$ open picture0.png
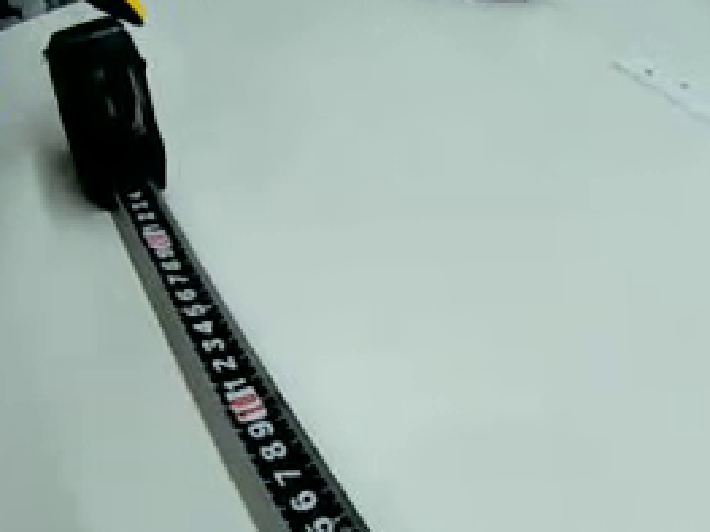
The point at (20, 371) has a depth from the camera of 19.6 cm.
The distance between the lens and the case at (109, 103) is 25.2 cm.
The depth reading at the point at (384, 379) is 20.0 cm.
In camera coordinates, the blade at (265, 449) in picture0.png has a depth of 17.1 cm.
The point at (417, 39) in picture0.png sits 39.8 cm from the camera.
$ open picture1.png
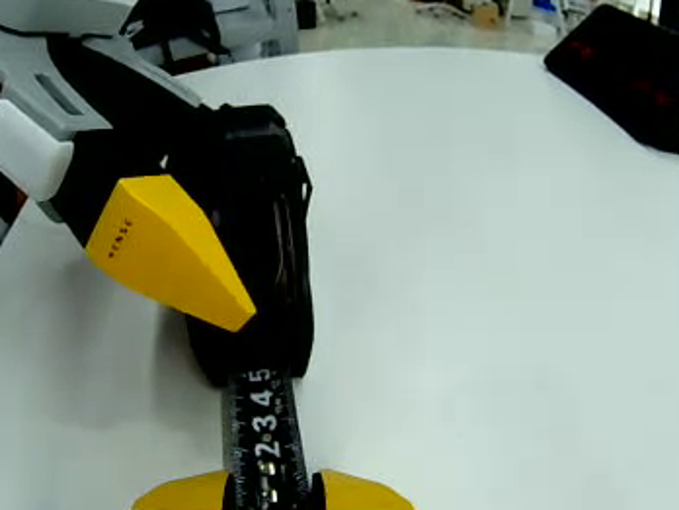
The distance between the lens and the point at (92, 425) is 14.0 cm.
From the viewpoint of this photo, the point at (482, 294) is 19.3 cm away.
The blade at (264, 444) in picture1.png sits 11.5 cm from the camera.
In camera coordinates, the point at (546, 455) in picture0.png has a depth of 17.9 cm.
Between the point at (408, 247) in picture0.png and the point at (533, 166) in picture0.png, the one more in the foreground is the point at (408, 247) in picture0.png.
